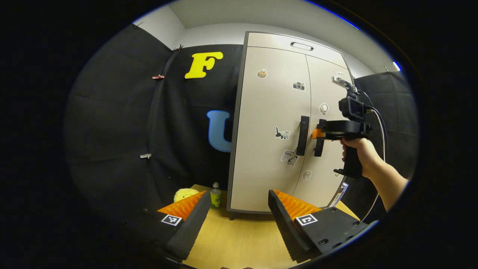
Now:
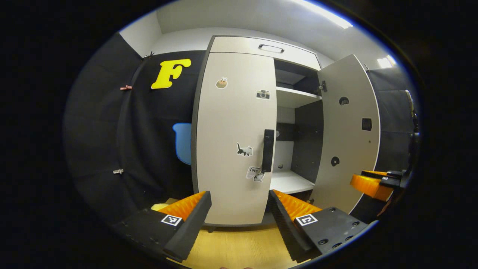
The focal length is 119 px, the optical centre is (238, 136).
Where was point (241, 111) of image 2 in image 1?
[280, 99]
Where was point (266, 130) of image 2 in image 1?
[302, 117]
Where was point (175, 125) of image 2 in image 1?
[209, 112]
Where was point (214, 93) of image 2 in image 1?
[255, 83]
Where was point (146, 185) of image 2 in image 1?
[172, 170]
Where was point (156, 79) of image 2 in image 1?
[189, 69]
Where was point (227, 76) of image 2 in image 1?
[266, 67]
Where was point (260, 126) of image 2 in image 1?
[296, 113]
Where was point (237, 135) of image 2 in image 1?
[275, 120]
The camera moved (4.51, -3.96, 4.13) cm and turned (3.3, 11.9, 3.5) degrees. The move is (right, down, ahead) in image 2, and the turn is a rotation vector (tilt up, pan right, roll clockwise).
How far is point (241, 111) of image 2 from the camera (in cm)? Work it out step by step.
Same point in image 1: (280, 99)
Lens distortion: too large to triangulate
Depth by eye ≈ 36.9 cm
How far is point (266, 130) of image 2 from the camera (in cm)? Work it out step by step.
Same point in image 1: (302, 117)
Lens distortion: too large to triangulate
Depth by eye ≈ 34.2 cm
